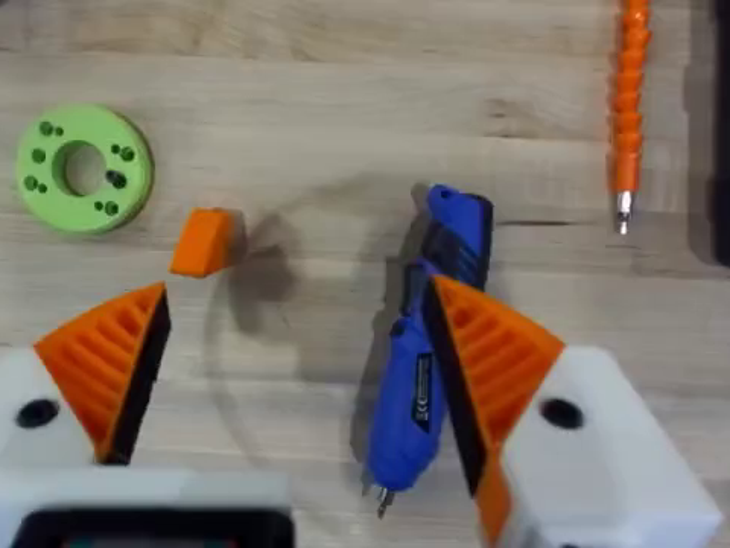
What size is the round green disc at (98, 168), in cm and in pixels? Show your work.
Real size: about 9.0 cm
Edges: (17, 168), (151, 168)
Apparent size = 151 - 17 = 134 px
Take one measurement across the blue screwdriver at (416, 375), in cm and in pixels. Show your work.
Real size: about 22.5 cm
Edges: (378, 513), (468, 193)
Apparent size = sqrt((468 - 378)^2 + (513 - 193)^2) = 332 px
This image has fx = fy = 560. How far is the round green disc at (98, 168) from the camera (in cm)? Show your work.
Distance = focal length * real size / apparent size = 560 * 9.0 / 134 = 37.6 cm
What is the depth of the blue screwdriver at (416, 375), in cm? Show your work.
Distance = focal length * real size / apparent size = 560 * 22.5 / 332 = 38.0 cm
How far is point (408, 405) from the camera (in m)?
0.357
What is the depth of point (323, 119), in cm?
39.0
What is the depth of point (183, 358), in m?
0.403
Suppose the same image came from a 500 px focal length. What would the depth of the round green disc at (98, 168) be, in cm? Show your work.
Distance = focal length * real size / apparent size = 500 * 9.0 / 134 = 33.6 cm
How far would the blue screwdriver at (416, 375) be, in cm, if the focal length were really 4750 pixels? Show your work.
Distance = focal length * real size / apparent size = 4750 * 22.5 / 332 = 321.9 cm
